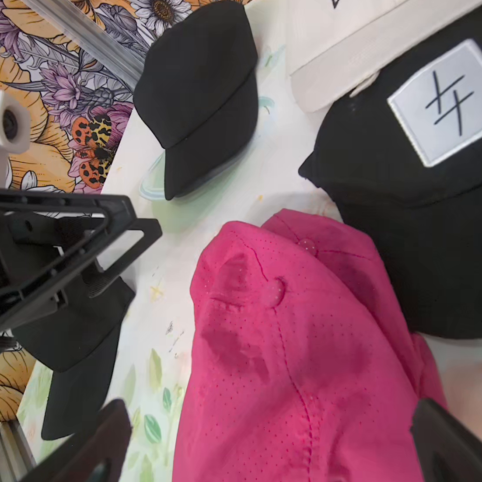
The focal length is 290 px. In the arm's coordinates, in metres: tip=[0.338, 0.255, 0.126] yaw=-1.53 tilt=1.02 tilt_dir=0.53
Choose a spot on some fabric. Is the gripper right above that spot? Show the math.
Fabric: at (311, 376)
Going straight down, the gripper lands at: (341, 399)
Error right in the picture: about -0.011 m
Error up in the picture: about 0.008 m
Picture right, in the arm's axes = (cos(yaw), sin(yaw)) = (cos(-1.53), sin(-1.53)) = (0.041, -0.999)
Picture up, in the arm's axes = (-sin(yaw), cos(yaw)) = (0.999, 0.041)
Move = error right * picture right + error up * picture up = -0.011 * (0.041, -0.999) + 0.008 * (0.999, 0.041) = (0.008, 0.011) m
Goal = tip + move = (0.338, 0.255) + (0.008, 0.011) = (0.346, 0.266) m
Distance to move = sqrt(0.008^2 + 0.011^2) = 0.014 m
Lined up (within 0.02 m)? 0.014 < 0.02, so yes
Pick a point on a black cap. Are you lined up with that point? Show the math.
Black cap: at (195, 99)
Going straight down, the gripper lands at: (341, 399)
Error right in the picture: about -0.193 m
Error up in the picture: about 0.317 m
Picture right, in the arm's axes = (cos(yaw), sin(yaw)) = (cos(-1.53), sin(-1.53)) = (0.041, -0.999)
Picture up, in the arm's axes = (-sin(yaw), cos(yaw)) = (0.999, 0.041)
Move = error right * picture right + error up * picture up = -0.193 * (0.041, -0.999) + 0.317 * (0.999, 0.041) = (0.309, 0.206) m
Goal = tip + move = (0.338, 0.255) + (0.309, 0.206) = (0.647, 0.461) m
Distance to move = sqrt(0.309^2 + 0.206^2) = 0.371 m
Lined up (within 0.02 m)? 0.371 >= 0.02, so no
